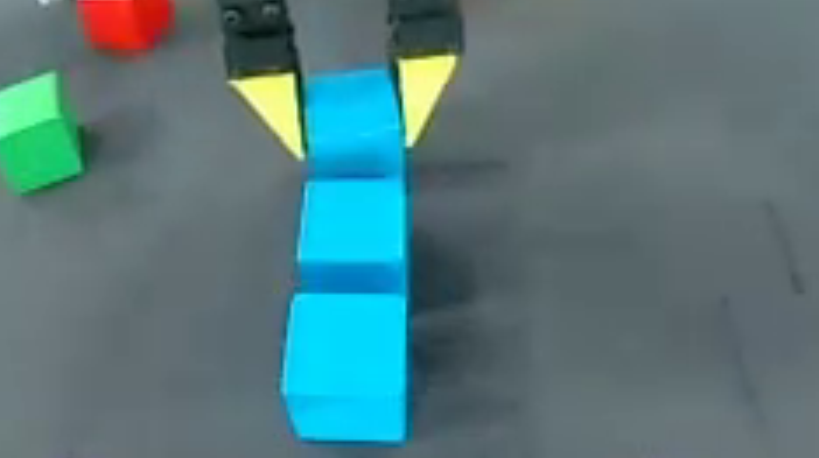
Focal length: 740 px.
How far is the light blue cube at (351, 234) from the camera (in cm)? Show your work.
Physical span ≈ 2.9 cm
Edges: (302, 234), (407, 234)
Apparent span = 407 - 302 = 105 px
Distance = focal length · physical span / apparent span = 740 · 2.9 / 105 = 20.4 cm
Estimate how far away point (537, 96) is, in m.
0.285
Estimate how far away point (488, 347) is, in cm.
21.4
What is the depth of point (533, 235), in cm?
24.0
